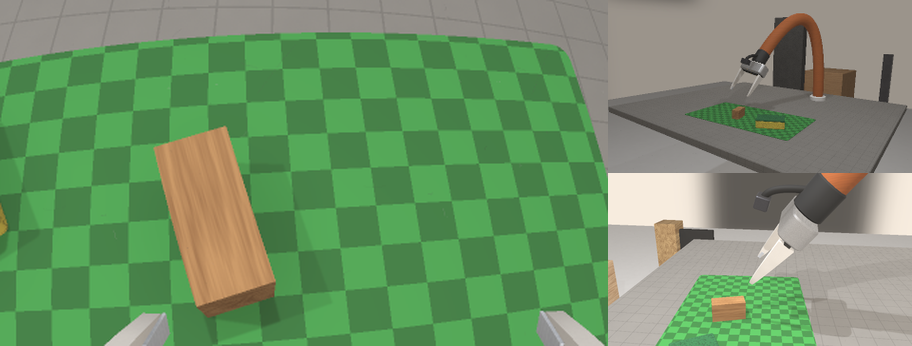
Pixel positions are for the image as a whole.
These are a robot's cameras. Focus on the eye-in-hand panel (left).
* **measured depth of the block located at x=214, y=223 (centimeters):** 18.6
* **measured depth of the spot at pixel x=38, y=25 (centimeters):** 26.4
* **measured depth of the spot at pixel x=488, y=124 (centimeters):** 25.7
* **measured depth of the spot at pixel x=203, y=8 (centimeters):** 27.3
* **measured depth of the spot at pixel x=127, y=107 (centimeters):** 24.4
